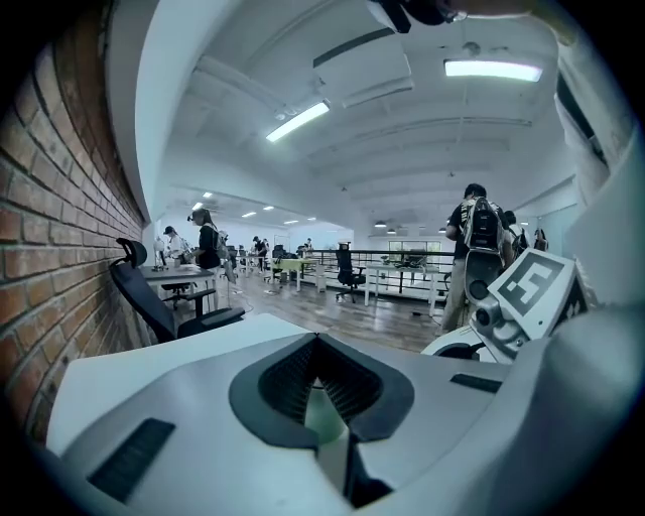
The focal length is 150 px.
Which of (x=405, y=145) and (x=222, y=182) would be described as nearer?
(x=222, y=182)

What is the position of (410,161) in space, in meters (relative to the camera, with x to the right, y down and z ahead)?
(2.389, -2.586, 3.355)

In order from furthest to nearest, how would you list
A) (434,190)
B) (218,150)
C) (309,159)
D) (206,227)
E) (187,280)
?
(434,190)
(309,159)
(218,150)
(206,227)
(187,280)

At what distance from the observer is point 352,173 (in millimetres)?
4218

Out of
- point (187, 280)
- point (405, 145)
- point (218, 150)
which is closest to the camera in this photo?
point (187, 280)

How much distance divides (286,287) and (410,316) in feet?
9.45

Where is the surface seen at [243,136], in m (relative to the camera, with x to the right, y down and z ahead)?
(-1.483, -2.309, 2.255)

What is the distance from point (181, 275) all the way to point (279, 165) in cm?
333.0

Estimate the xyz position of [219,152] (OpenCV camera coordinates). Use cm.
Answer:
(-195.1, -201.1, 224.2)

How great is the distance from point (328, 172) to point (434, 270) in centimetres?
378.9

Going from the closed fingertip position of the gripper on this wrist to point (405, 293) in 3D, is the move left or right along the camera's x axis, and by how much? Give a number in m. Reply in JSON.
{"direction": "right", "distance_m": 1.849}

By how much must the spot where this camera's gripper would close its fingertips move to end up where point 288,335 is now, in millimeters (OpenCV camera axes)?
(-99, 160, 281)

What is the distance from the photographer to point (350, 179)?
15.031ft

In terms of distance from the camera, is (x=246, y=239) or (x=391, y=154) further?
(x=246, y=239)

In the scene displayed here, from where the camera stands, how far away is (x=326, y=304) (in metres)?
2.77

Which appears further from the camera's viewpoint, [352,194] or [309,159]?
[352,194]

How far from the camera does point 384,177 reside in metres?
4.29

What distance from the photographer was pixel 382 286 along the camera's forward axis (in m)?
3.46

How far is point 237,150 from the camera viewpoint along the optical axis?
8.217ft

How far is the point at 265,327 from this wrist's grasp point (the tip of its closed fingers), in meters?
0.39

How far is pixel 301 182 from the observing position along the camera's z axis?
13.064 feet

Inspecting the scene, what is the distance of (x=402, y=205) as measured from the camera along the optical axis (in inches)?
207.13

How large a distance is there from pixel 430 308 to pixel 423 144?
356.4cm

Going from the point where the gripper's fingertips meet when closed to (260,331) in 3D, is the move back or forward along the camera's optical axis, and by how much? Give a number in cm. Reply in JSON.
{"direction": "forward", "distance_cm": 28.4}

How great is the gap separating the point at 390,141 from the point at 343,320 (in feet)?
12.45

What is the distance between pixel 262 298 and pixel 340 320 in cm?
167.9

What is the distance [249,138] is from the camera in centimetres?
234.8
